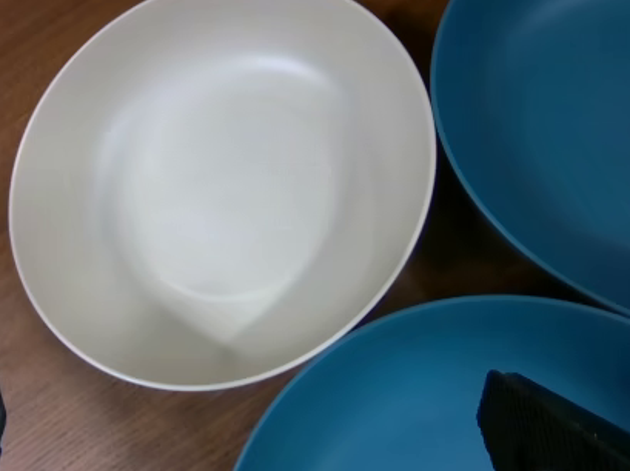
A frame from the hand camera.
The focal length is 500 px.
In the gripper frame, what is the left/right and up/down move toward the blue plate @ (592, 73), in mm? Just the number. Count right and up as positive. [163, 32]
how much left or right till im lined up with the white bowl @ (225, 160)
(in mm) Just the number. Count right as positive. -17
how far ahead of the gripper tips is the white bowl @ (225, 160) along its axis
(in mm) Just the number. 191
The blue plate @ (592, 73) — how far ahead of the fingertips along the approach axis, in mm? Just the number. 176
